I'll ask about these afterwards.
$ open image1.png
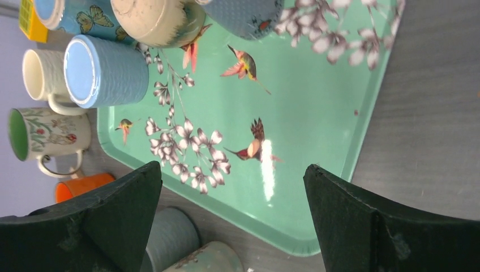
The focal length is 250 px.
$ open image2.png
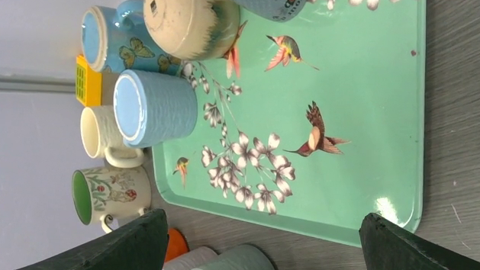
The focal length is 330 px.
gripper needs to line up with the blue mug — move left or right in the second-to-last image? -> left
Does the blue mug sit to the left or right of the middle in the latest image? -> left
